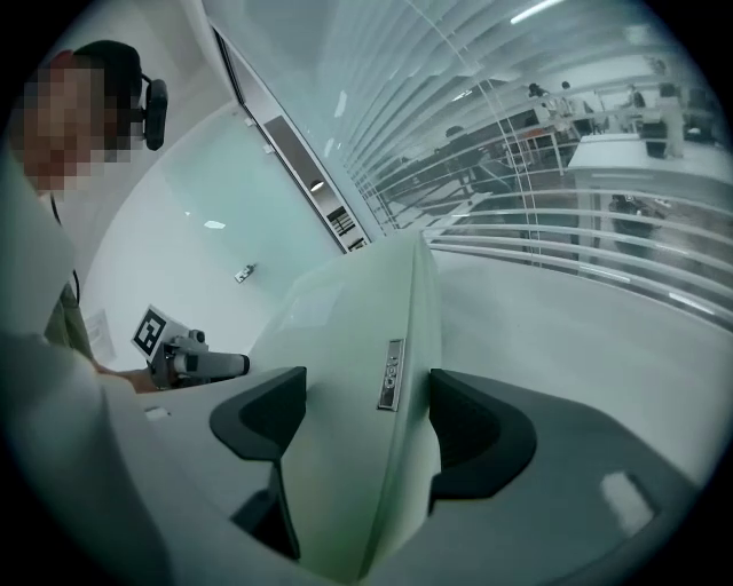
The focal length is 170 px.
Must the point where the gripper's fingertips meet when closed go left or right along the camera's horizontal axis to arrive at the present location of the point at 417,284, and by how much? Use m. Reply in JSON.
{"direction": "right", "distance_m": 0.041}

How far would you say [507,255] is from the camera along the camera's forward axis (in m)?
0.202

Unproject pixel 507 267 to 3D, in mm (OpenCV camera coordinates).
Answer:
(189, -26, 194)

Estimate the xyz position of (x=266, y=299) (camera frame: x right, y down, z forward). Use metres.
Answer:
(-0.907, 0.117, 1.418)

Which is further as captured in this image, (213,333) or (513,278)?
(213,333)

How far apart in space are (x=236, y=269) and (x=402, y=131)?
1576mm

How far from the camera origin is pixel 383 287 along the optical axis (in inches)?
4.88

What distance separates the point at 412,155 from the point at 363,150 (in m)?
0.152

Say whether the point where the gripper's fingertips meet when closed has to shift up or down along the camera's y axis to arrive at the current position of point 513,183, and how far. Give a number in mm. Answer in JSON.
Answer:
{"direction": "up", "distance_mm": 172}

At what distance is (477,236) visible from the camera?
245 mm

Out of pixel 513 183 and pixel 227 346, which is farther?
pixel 227 346

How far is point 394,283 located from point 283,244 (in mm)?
1468

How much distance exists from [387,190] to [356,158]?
0.396 ft

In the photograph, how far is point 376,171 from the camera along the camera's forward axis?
356mm

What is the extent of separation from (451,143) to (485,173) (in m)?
0.060

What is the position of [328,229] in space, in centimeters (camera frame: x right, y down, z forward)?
(-34.2, -49.5, 144.1)

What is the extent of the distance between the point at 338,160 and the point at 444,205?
368 mm

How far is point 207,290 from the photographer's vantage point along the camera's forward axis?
1220mm

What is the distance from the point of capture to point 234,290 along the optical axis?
130.3 cm

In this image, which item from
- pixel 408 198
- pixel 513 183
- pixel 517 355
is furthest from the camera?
pixel 408 198

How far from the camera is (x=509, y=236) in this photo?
0.638 ft

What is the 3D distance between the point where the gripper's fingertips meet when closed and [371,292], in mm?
53

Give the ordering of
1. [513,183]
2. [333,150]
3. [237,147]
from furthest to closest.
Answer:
[237,147]
[333,150]
[513,183]

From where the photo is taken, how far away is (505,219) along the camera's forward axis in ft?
0.602

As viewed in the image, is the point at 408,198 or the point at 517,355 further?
the point at 408,198

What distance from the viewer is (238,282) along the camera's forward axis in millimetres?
1258

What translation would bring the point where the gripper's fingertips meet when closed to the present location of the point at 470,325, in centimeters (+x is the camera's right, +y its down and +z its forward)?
(11.7, -1.1, 6.1)
